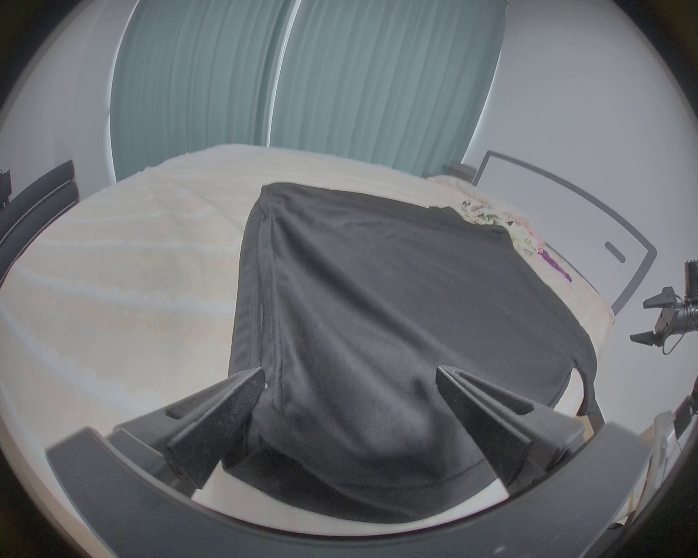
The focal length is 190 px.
The distance from the camera to point 486,170 is 1.282 m.
The scene depth at point 245,192 is 0.298 m.
The estimated distance from point 245,192 to point 348,160 is 0.878 m.
In the real scene, point 425,230 and point 277,447 are separated by 0.357 m, point to point.
Along the camera's viewing axis, point 348,160 is 0.979 m out.
Comparing how far point 277,447 and point 410,389 are from the camera, the nearer is point 277,447.
Comparing point 425,230 with point 313,286, the nearer to the camera is point 313,286.
The direct distance between point 410,389 and point 313,286 works out to 0.102 m.
